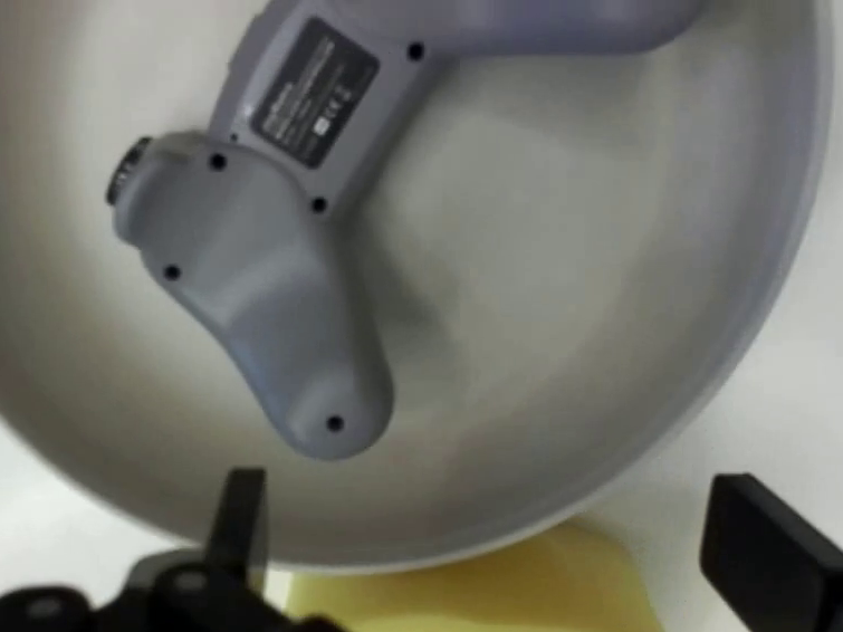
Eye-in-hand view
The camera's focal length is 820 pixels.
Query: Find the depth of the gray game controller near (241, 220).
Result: 20.5 centimeters.
